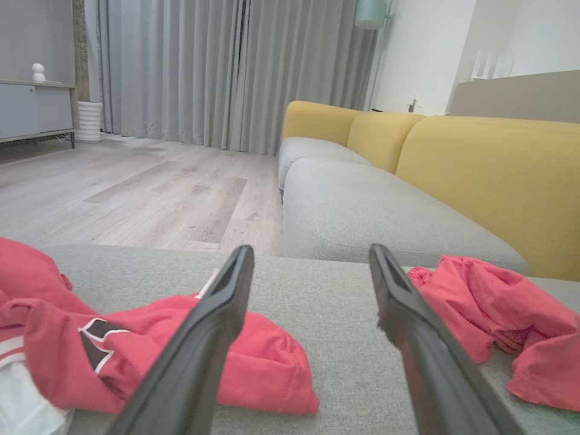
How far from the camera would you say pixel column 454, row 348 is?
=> 0.2 ft
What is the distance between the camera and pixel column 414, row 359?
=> 0.2 ft
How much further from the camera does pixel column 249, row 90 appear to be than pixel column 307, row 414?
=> 10.6 ft
